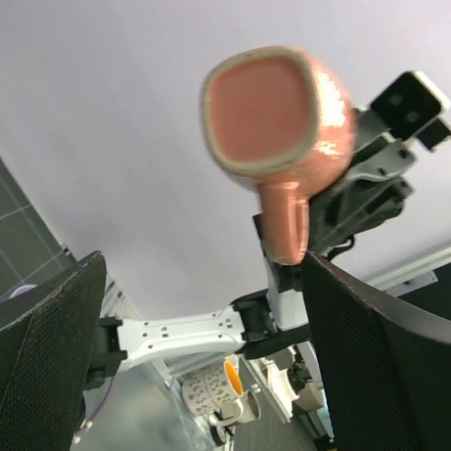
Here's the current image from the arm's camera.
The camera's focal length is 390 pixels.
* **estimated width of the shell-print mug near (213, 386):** 104mm
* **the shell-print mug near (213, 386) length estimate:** 147mm
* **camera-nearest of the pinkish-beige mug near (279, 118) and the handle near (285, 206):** the pinkish-beige mug
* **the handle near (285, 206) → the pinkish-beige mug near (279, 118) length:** 37mm
